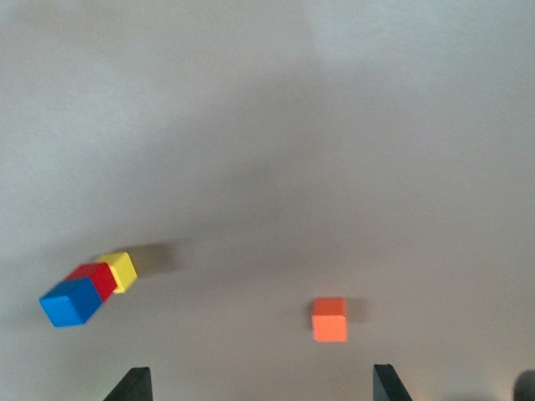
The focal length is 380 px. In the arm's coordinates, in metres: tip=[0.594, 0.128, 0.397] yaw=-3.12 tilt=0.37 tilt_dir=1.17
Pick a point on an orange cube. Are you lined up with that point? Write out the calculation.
Orange cube: at (329, 309)
Spot straight below the gripper: (322, 151)
Error right in the picture ≈ 0.022 m
Error up in the picture ≈ -0.245 m
Picture right, in the arm's axes = (cos(yaw), sin(yaw)) = (cos(-3.12), sin(-3.12)) = (-1.000, -0.022)
Picture up, in the arm's axes = (-sin(yaw), cos(yaw)) = (0.022, -1.000)
Move = error right × picture right + error up × picture up = 0.022 × (-1.000, -0.022) + (-0.245) × (0.022, -1.000) = (-0.027, 0.245) m
Target = tip + move = (0.594, 0.128) + (-0.027, 0.245) = (0.567, 0.373) m
Distance to move = √((-0.027)² + 0.245²) = 0.246 m
Lined up (within 0.02 m)? 0.246 ≥ 0.02, so no
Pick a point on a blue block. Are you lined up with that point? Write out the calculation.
Blue block: at (72, 301)
Spot straight below the gripper: (322, 151)
Error right in the picture ≈ -0.319 m
Error up in the picture ≈ -0.175 m
Picture right, in the arm's axes = (cos(yaw), sin(yaw)) = (cos(-3.12), sin(-3.12)) = (-1.000, -0.022)
Picture up, in the arm's axes = (-sin(yaw), cos(yaw)) = (0.022, -1.000)
Move = error right × picture right + error up × picture up = -0.319 × (-1.000, -0.022) + (-0.175) × (0.022, -1.000) = (0.315, 0.182) m
Target = tip + move = (0.594, 0.128) + (0.315, 0.182) = (0.909, 0.310) m
Distance to move = √(0.315² + 0.182²) = 0.364 m
Lined up (within 0.02 m)? 0.364 ≥ 0.02, so no
